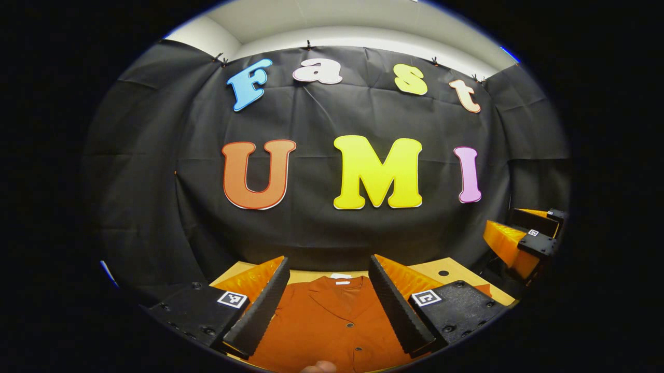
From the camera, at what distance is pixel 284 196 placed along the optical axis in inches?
22.65

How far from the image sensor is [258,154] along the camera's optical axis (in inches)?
22.62

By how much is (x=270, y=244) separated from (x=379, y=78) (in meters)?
0.96

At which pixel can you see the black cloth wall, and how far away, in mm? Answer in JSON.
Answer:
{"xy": [332, 228], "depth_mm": 578}

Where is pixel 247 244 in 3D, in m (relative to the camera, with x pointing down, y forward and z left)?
(0.257, 0.598, 0.356)

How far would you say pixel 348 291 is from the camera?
1.547 ft

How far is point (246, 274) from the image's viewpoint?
0.314ft

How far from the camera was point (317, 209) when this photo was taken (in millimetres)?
574

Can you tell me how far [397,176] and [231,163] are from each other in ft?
2.11

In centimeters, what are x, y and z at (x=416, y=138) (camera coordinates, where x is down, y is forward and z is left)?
(-24.3, 58.6, -34.7)

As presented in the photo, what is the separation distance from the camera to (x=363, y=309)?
0.35 meters

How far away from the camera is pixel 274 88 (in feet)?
1.87

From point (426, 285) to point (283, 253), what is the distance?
0.62 metres

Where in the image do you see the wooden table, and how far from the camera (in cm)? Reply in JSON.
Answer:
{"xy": [456, 272], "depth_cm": 48.6}

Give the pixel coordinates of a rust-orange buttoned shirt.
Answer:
[332, 321]

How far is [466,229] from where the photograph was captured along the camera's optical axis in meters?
0.59

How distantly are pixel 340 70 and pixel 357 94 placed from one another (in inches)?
7.25
